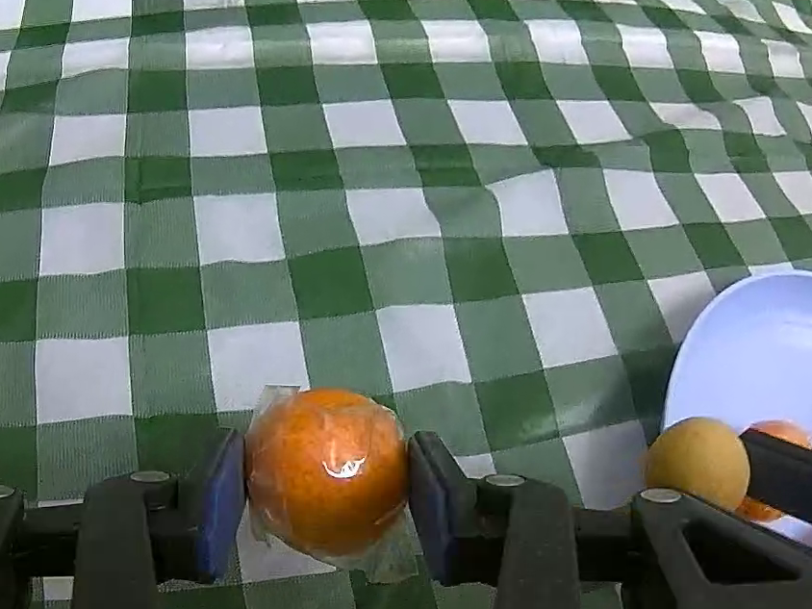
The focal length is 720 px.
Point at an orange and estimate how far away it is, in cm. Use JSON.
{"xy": [326, 458], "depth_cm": 13.2}
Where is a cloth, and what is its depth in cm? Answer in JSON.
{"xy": [406, 15], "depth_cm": 36.0}
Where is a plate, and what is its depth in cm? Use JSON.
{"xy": [791, 345], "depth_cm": 26.0}
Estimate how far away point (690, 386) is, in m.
0.234
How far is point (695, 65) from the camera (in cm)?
37.3
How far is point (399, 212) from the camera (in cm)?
28.1
